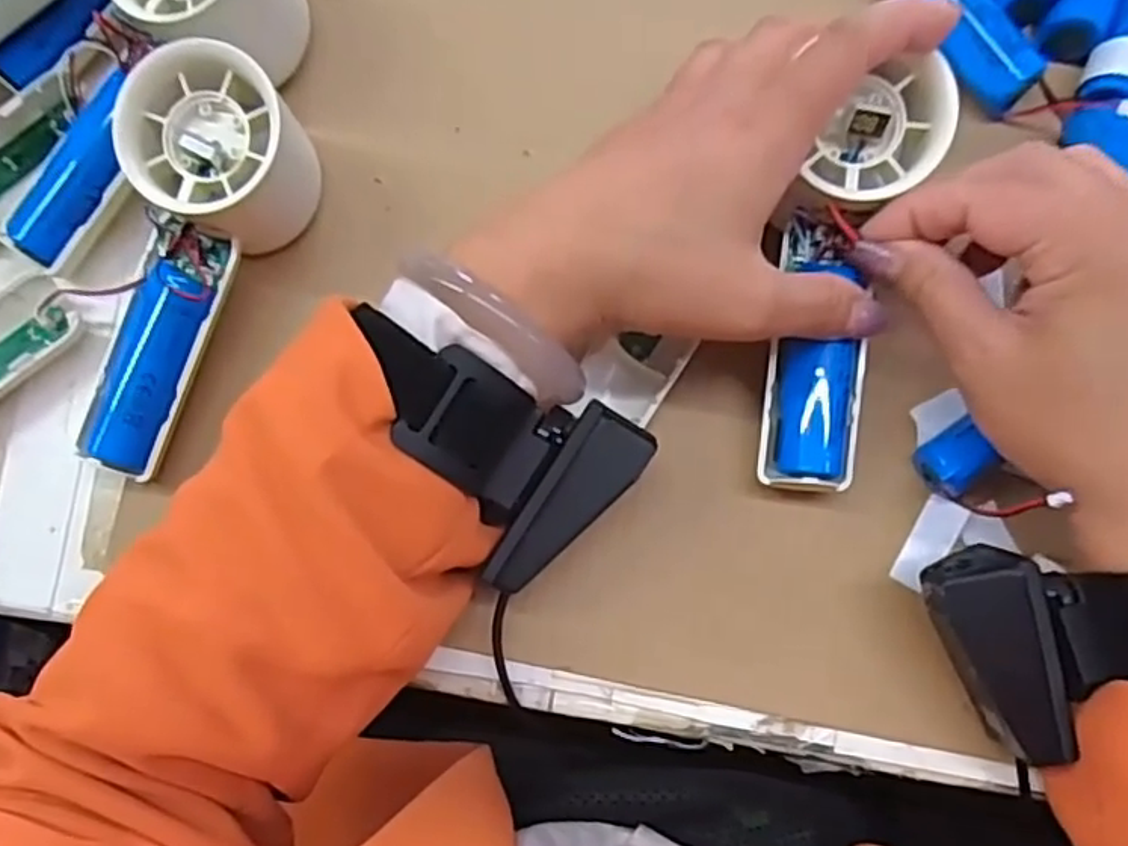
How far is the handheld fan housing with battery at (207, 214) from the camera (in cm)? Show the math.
Edges: (196, 38), (150, 481)
Real size ≈ 16.1 cm
Size in pixels = sqrt((196 - 150)^2 + (481 - 38)^2) = 445 px
Focal length ≈ 840 px
Depth = focal length * real size / size in pixels = 840 * 16.1 / 445 = 30.4 cm
